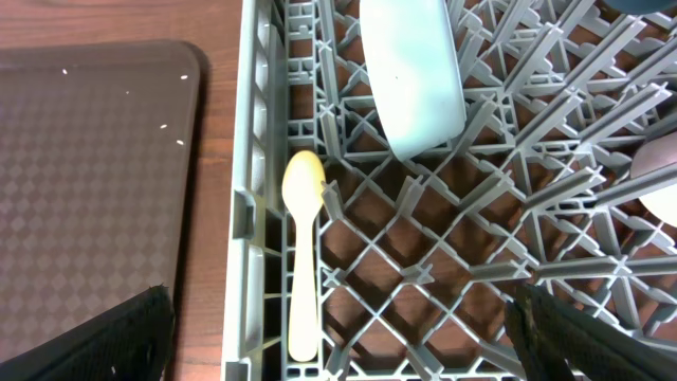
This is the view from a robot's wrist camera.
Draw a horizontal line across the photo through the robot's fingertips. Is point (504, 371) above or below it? below
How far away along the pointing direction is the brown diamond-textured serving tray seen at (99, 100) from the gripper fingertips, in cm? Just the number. 28.4
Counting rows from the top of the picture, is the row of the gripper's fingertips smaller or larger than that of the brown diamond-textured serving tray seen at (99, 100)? larger
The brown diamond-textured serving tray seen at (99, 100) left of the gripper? yes
